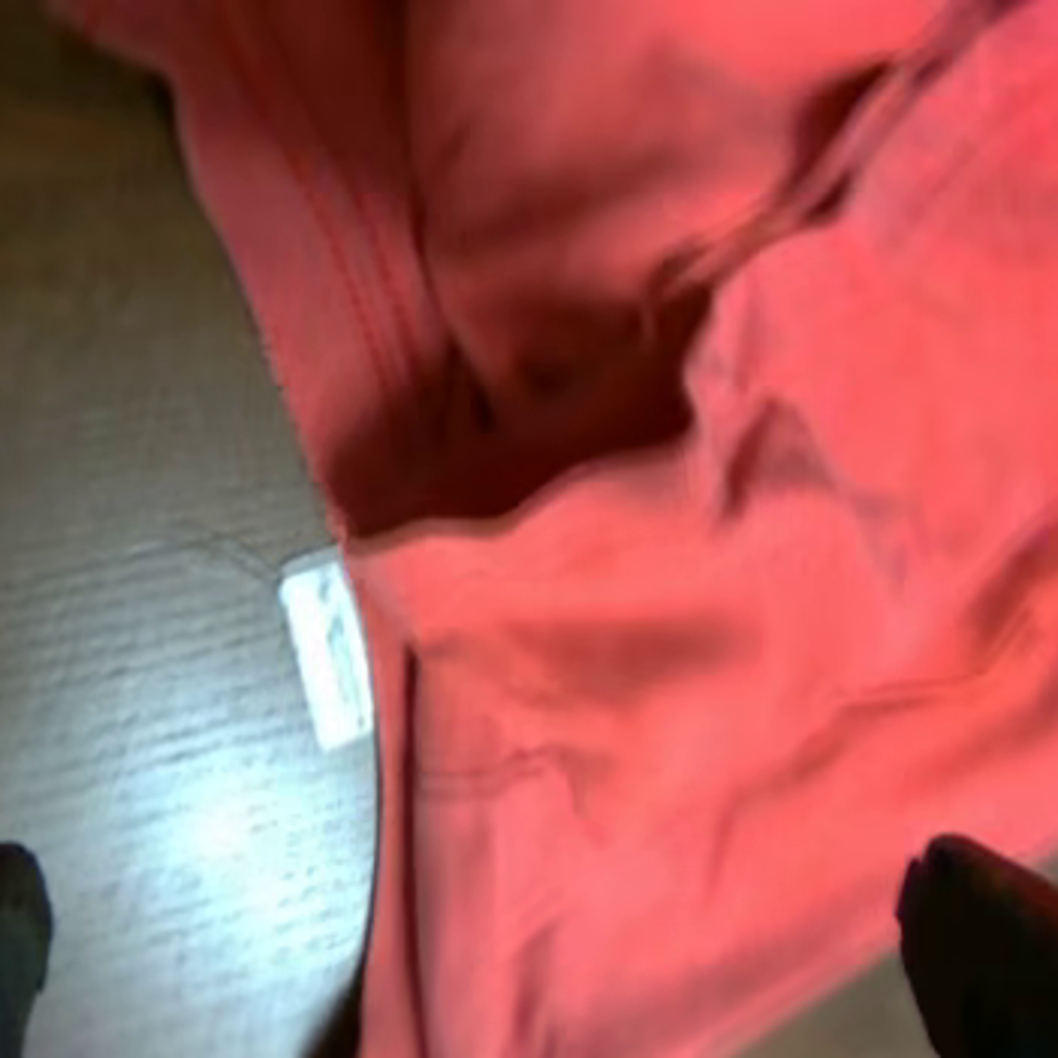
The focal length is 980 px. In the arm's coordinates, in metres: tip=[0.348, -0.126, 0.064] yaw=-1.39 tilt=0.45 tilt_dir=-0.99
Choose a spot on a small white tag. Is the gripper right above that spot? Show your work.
Small white tag: at (327, 652)
Spot straight below the gripper: (288, 631)
Offset right in the image ≈ 0.006 m
Offset up in the image ≈ -0.005 m
Image right, in the arm's axes = (cos(yaw), sin(yaw)) = (cos(-1.39), sin(-1.39)) = (0.180, -0.984)
Image up, in the arm's axes = (-sin(yaw), cos(yaw)) = (0.984, 0.180)
Move = offset right * image right + offset up * image up = 0.006 * (0.180, -0.984) + (-0.005) * (0.984, 0.180) = (-0.004, -0.007) m
Goal = tip + move = (0.348, -0.126) + (-0.004, -0.007) = (0.344, -0.133) m
Length of the move = sqrt((-0.004)^2 + (-0.007)^2) = 0.008 m
Lined up (within 0.02 m)? 0.008 < 0.02, so yes
